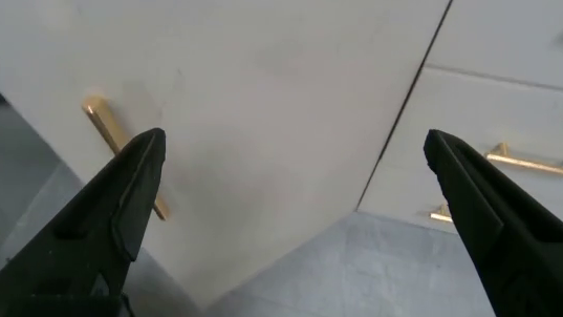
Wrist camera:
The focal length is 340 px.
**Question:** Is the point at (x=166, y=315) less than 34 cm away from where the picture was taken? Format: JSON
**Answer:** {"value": false}

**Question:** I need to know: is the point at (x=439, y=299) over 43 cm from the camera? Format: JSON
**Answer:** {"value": true}

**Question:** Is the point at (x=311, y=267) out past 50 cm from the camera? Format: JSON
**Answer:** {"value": true}

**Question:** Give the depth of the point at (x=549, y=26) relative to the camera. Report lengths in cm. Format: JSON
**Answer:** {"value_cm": 37.1}

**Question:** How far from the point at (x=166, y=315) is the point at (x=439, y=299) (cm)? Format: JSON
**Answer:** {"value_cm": 62.7}

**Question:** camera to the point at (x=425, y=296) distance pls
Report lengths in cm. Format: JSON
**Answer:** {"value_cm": 81.2}

